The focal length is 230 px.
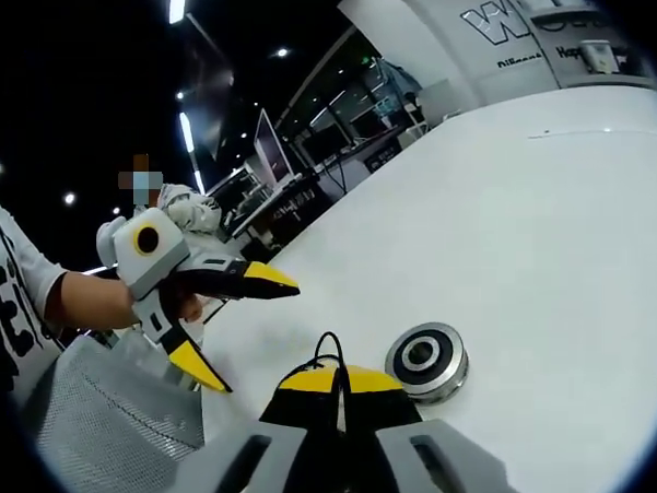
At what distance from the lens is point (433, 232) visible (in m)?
0.212

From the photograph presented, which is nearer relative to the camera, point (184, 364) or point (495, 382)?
point (495, 382)

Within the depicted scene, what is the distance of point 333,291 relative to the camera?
0.238m

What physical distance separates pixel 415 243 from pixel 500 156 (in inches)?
8.22

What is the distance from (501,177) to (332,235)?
278 mm

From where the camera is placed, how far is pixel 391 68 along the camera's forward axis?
1746 mm

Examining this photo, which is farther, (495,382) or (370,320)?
(370,320)

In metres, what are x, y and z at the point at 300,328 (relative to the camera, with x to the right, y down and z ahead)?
(-0.028, 0.081, 0.217)

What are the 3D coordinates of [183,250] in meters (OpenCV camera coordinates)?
(-0.145, 0.003, 0.198)

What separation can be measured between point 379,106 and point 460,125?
2.127m

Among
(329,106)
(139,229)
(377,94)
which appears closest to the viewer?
(139,229)

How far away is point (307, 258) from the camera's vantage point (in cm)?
38.0

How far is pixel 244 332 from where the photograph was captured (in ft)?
0.945

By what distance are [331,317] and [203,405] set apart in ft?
0.615

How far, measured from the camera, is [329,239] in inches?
15.28

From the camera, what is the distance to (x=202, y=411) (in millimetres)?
180

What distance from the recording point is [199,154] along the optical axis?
3.508 m

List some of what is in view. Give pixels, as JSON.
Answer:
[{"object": "held ring", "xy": [326, 339]}]
